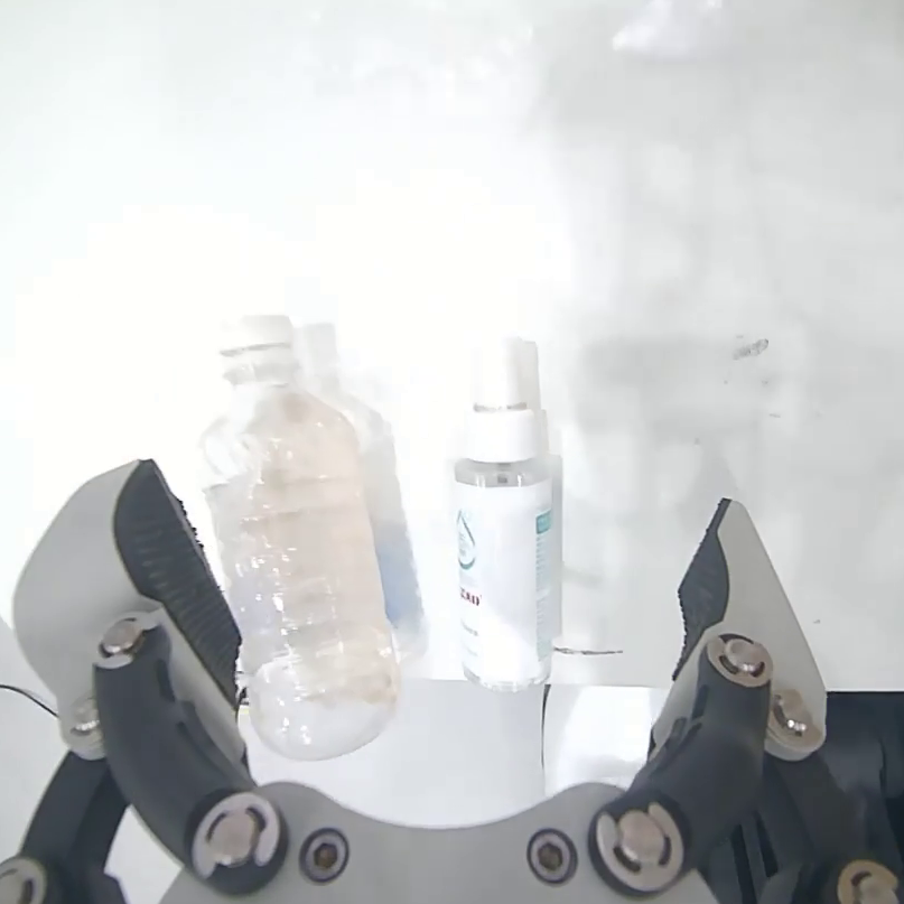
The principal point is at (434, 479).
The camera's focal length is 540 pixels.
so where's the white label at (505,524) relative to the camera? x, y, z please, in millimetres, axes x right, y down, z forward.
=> [22, 16, 195]
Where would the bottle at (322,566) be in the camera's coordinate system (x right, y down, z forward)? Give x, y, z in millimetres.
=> [-51, 36, 222]
